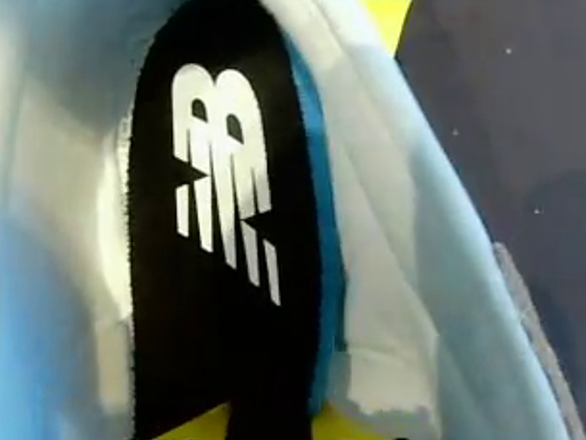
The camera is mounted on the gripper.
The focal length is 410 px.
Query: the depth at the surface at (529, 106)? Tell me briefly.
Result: Maybe 5.0 inches.
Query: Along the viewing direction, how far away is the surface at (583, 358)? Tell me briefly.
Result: About 4.5 inches.
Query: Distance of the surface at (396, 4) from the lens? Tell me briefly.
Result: Maybe 3.9 inches.
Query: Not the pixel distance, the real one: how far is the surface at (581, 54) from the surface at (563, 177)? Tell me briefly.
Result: That's roughly 2.2 inches.
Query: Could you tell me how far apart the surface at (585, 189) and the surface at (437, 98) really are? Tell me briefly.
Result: My estimate is 2.6 inches.
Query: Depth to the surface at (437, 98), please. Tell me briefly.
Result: 5.1 inches.
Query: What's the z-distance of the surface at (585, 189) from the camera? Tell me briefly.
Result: It's 4.8 inches away.
